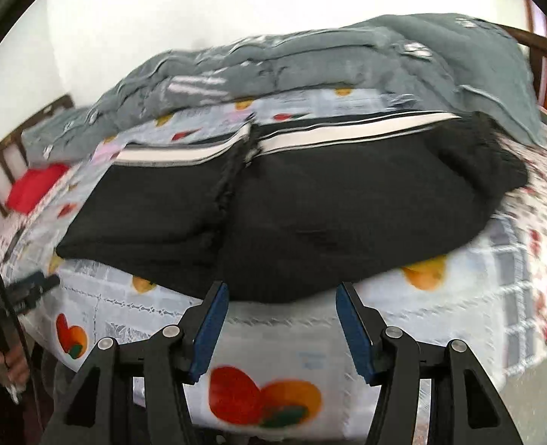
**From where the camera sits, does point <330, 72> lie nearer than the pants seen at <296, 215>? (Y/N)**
N

